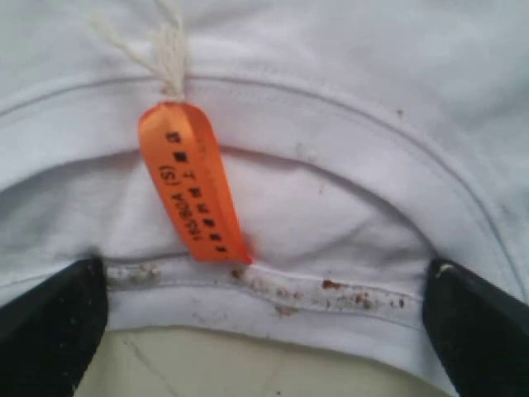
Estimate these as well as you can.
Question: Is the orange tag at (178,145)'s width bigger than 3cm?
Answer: no

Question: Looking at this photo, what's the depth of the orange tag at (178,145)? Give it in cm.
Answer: 9.2cm from the camera.

